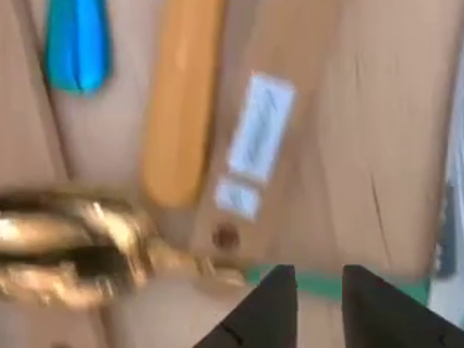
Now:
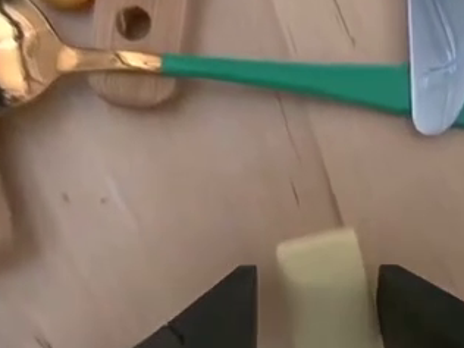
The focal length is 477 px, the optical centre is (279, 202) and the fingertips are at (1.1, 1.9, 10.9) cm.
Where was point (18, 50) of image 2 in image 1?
[129, 252]
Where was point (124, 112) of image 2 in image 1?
[210, 297]
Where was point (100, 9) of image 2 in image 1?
[200, 221]
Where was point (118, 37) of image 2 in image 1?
[211, 245]
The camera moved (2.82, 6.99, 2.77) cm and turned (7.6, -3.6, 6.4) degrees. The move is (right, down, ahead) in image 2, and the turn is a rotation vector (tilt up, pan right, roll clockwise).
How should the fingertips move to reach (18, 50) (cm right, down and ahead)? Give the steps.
Match in image 1: (129, 252)
Lens distortion: small
Without the rotation = (129, 252) rotated by (-7.6, 3.6, -6.4) degrees = (168, 331)
Disparity in y = 331 − 50 = 281 px
Pixels from centre = 331 − 202 = 129 px
Depth = (focal length × move down − pixels from centre × move ahead) ÷ disparity = (477 × 6.99 − 129 × 2.77) ÷ 281 = (3334.23 − 357.33) ÷ 281 = 2976.9 ÷ 281 = 10.6 cm
Right of the camera = (x − centre x) × depth ÷ focal length = (18 − 279) × 10.6 ÷ 477 = -5.8 cm
Down from the camera = (y − centre y) × depth ÷ focal length = (50 − 202) × 10.6 ÷ 477 = -3.4 cm
From the fingertips = (right, down, depth) − fingertips = (-5.8, -3.4, 10.6) − (1.1, 1.9, 10.9) = (-6.9, -5.3, -0.3) cm
Would the fingertips close on that exact spot? no
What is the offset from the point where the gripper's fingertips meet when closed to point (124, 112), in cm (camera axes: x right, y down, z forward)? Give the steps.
Match in image 1: (210, 297)
Lens distortion: small
Without the rotation = (210, 297) rotated by (-7.6, 3.6, -6.4) degrees = (253, 370)
Disparity in y = 370 − 112 = 258 px
Pixels from centre = 370 − 202 = 168 px
Depth = (focal length × move down − pixels from centre × move ahead) ÷ disparity = (477 × 6.99 − 168 × 2.77) ÷ 258 = (3334.23 − 465.36) ÷ 258 = 2868.87 ÷ 258 = 11.1 cm
Right of the camera = (x − centre x) × depth ÷ focal length = (124 − 279) × 11.1 ÷ 477 = -3.6 cm
Down from the camera = (y − centre y) × depth ÷ focal length = (112 − 202) × 11.1 ÷ 477 = -2.1 cm
From the fingertips = (right, down, depth) − fingertips = (-3.6, -2.1, 11.1) − (1.1, 1.9, 10.9) = (-4.7, -4.0, 0.2) cm
Would the fingertips close on that exact spot? no
